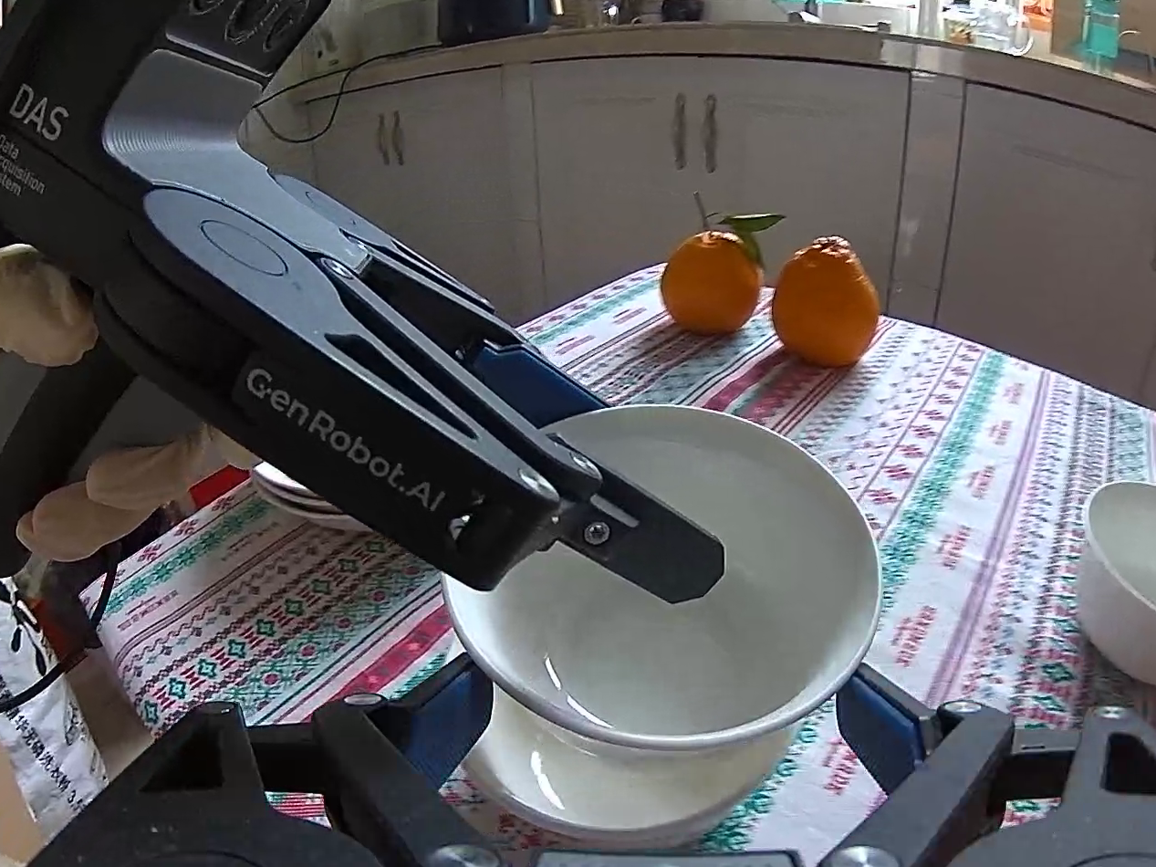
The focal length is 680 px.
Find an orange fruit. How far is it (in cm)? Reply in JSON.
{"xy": [823, 309], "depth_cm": 45.6}
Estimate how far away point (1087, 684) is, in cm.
25.3
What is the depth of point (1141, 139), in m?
0.704
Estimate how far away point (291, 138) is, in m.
1.481
